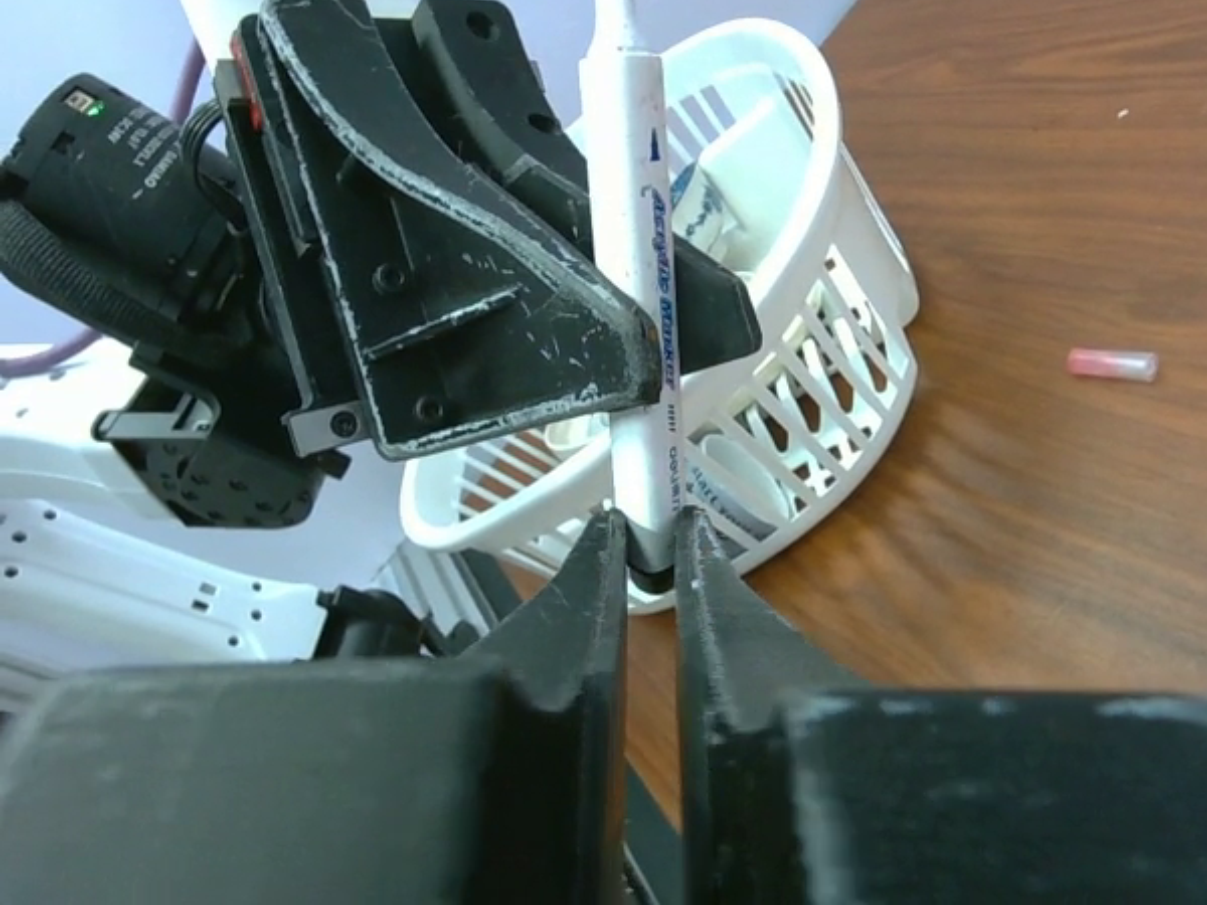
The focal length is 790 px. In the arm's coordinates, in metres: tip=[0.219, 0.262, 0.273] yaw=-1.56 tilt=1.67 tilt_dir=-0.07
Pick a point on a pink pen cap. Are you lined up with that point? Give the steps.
Pink pen cap: pixel (1101, 363)
Where the gripper would land if it went straight down: (652, 529)
Error right in the picture ≈ 0.086 m
Error up in the picture ≈ 0.213 m
Picture right, in the arm's axes = (cos(yaw), sin(yaw)) = (cos(-1.56), sin(-1.56)) = (0.011, -1.000)
Picture up, in the arm's axes = (-sin(yaw), cos(yaw)) = (1.000, 0.011)
Move = error right × picture right + error up × picture up = 0.086 × (0.011, -1.000) + 0.213 × (1.000, 0.011) = (0.214, -0.084) m
Goal = tip + move = (0.219, 0.262) + (0.214, -0.084) = (0.433, 0.178) m
Length of the move = √(0.214² + (-0.084)²) = 0.230 m
Lined up (within 0.02 m)? 0.230 ≥ 0.02, so no
